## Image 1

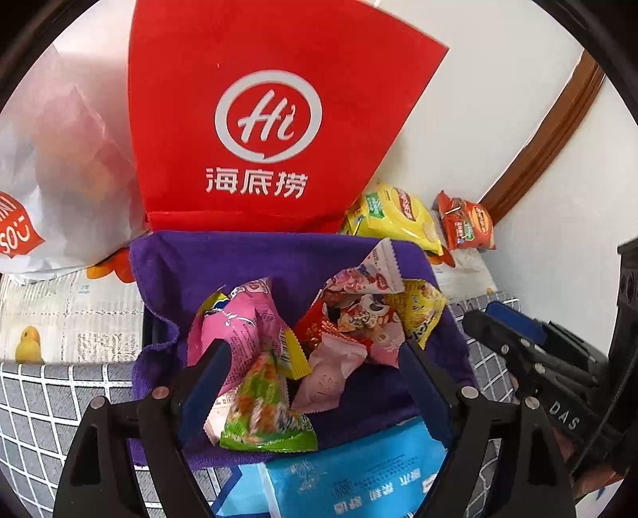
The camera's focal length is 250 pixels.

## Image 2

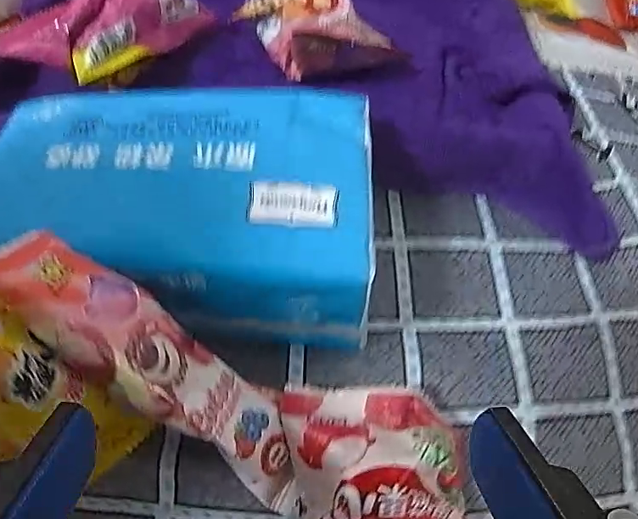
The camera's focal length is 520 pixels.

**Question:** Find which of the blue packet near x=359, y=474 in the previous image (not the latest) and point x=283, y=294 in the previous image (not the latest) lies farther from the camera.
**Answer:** Point x=283, y=294 in the previous image (not the latest)

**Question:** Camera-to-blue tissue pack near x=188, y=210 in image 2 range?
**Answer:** 158 mm

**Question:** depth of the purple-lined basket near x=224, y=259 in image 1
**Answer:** 237 mm

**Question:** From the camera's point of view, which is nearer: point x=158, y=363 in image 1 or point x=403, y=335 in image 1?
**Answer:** Point x=158, y=363 in image 1

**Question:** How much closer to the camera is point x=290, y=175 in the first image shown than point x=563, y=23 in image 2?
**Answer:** 153 mm

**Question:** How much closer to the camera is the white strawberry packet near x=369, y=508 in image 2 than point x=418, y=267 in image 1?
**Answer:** 175 mm

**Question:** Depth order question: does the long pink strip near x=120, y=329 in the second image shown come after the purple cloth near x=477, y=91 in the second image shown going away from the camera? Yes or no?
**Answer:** No

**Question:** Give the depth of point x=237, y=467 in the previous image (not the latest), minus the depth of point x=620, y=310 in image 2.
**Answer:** -49 mm

